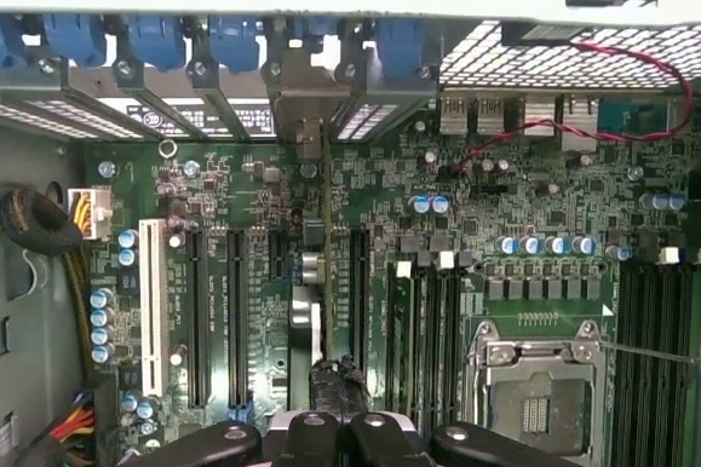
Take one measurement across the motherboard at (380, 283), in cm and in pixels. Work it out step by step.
Actual span: about 31.3 cm
Edges: (91, 259), (691, 310)
Apparent span = sqrt((691 - 91)^2 + (310 - 259)^2) = 602 px
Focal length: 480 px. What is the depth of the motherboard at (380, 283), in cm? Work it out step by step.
Depth = focal length * actual span / apparent span = 480 * 31.3 / 602 = 25.0 cm
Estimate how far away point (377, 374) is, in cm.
24.6
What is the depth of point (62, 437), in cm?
19.9
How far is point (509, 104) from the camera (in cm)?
22.5
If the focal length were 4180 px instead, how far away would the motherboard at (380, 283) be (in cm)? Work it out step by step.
Depth = focal length * actual span / apparent span = 4180 * 31.3 / 602 = 217.3 cm
